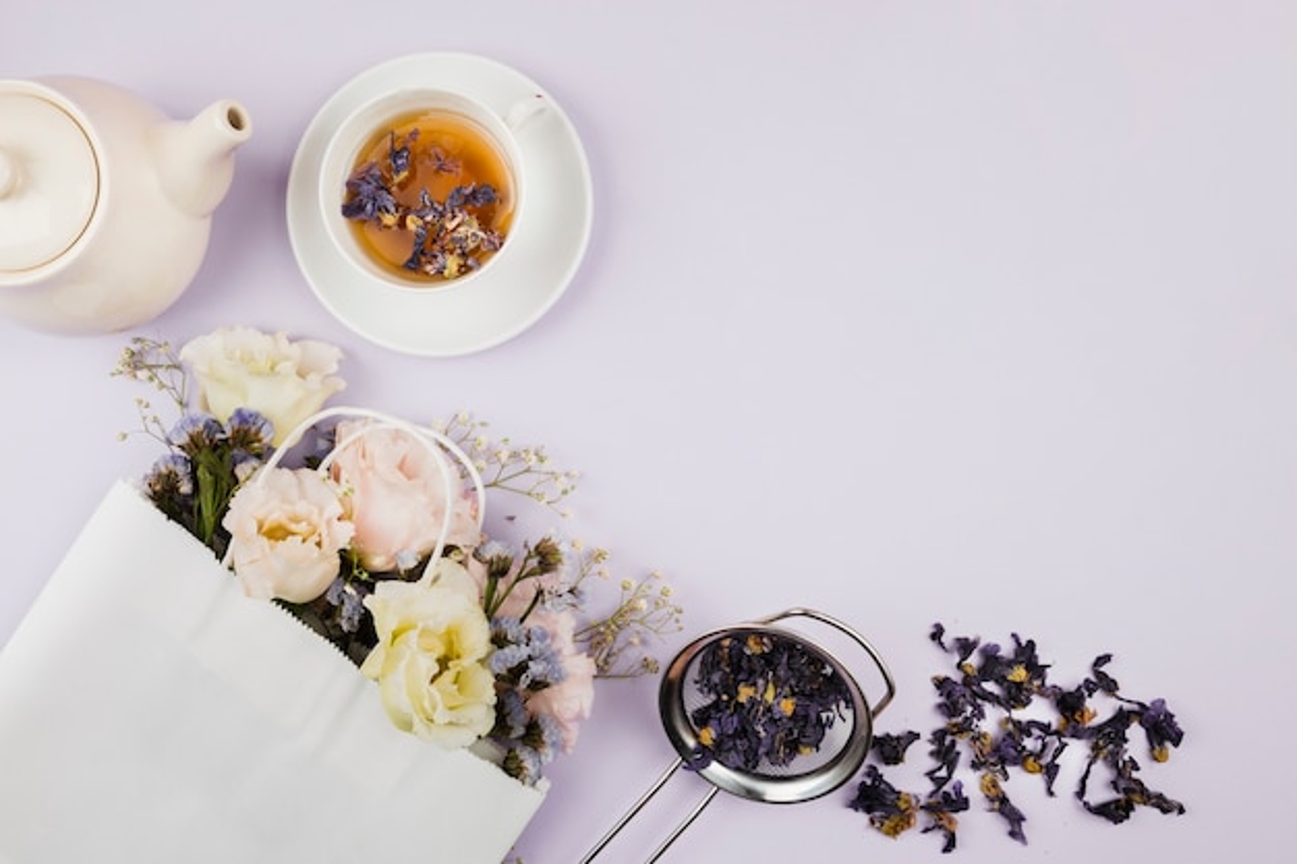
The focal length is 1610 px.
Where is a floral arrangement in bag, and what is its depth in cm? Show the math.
Position in the image: (392, 543)
Endpoints: (127, 349), (591, 688)
Span in the image = sqrt((591 - 127)**2 + (688 - 349)**2) = 575 px
Physical span ~ 27.3 cm
Distance = focal length * physical span / span in the image = 1610 * 27.3 / 575 = 76.4 cm
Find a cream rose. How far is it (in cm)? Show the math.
Position in the image: (434, 657)
Endpoints: (419, 581), (452, 746)
Span in the image = sqrt((452 - 419)**2 + (746 - 581)**2) = 168 px
Physical span ~ 7.3 cm
Distance = focal length * physical span / span in the image = 1610 * 7.3 / 168 = 70.0 cm
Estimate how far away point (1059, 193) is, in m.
0.86
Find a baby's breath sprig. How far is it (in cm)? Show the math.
Position in the image: (510, 463)
Endpoints: (442, 421), (566, 498)
Span in the image = sqrt((566 - 442)**2 + (498 - 421)**2) = 146 px
Physical span ~ 7.6 cm
Distance = focal length * physical span / span in the image = 1610 * 7.6 / 146 = 83.8 cm
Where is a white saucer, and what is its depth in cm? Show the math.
Position in the image: (502, 276)
Endpoints: (326, 307), (574, 133)
Span in the image = sqrt((574 - 326)**2 + (307 - 133)**2) = 303 px
Physical span ~ 15.3 cm
Distance = focal length * physical span / span in the image = 1610 * 15.3 / 303 = 81.3 cm
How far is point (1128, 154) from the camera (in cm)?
86.5
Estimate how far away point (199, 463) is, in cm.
76.5
